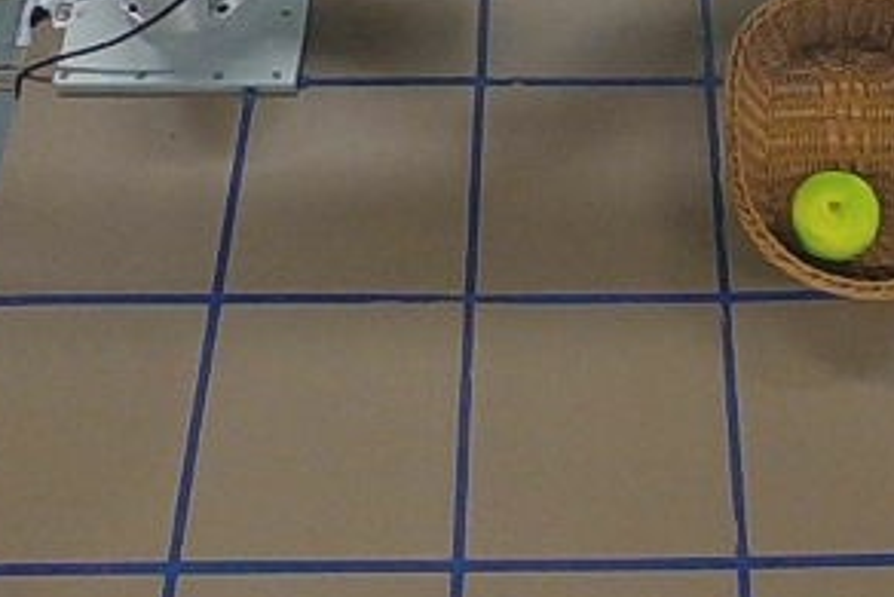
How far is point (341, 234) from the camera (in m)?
1.096
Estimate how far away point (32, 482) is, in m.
0.981
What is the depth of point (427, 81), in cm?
118.2
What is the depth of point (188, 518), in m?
0.965
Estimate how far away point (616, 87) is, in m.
1.179
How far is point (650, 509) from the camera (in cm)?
96.7
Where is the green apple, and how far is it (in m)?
(837, 215), 1.008 m
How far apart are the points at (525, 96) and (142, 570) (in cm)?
55.8
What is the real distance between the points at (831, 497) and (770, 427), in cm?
7.7
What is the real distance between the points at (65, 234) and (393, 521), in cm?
43.4
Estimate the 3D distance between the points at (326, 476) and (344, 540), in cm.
5.8
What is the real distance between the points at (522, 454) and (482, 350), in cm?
10.1
